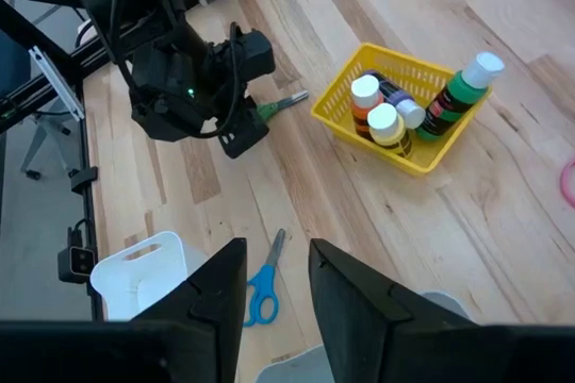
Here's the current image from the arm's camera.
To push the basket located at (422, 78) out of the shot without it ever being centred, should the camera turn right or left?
left

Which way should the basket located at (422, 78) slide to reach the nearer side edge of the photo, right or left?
right

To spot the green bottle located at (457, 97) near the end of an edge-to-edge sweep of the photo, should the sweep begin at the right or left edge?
left

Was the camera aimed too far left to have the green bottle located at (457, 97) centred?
yes

